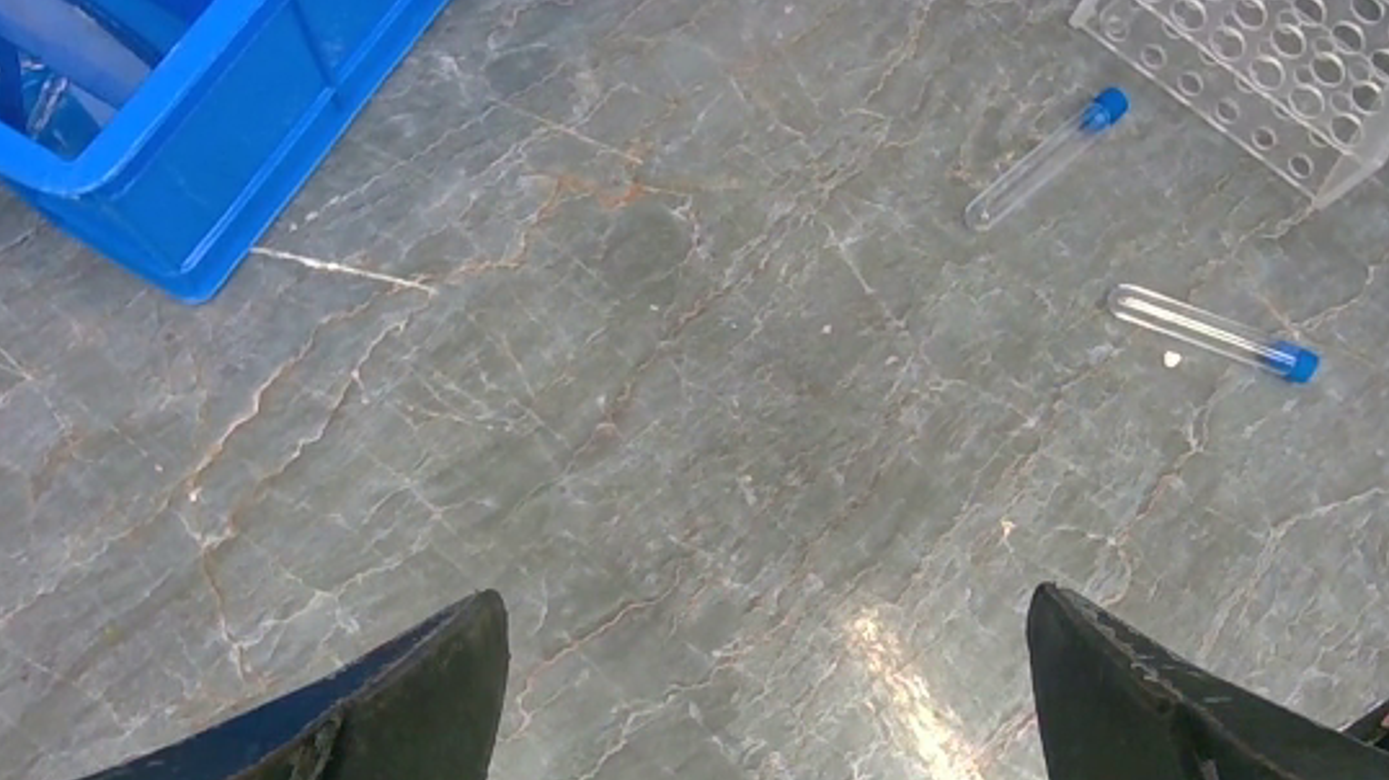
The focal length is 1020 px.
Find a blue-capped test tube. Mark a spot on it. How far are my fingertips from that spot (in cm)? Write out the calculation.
Where the fingertips would meet: pixel (767, 615), depth ~ 14.9 cm
Blue-capped test tube: pixel (1139, 306), depth ~ 39.2 cm
Forward = object depth - fingertip depth = 39.2 - 14.9 = 24.3 cm
Right of the fingertips ~ 14.2 cm
Down from the fingertips ~ -9.0 cm
Straight-line distance = sqrt(forward**2 + right**2 + down**2) = sqrt(24.3**2 + 14.2**2 + (-9.0)**2) = 29.5 cm
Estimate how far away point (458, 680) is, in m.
0.127
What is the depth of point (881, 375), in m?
0.370
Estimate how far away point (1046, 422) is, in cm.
37.6
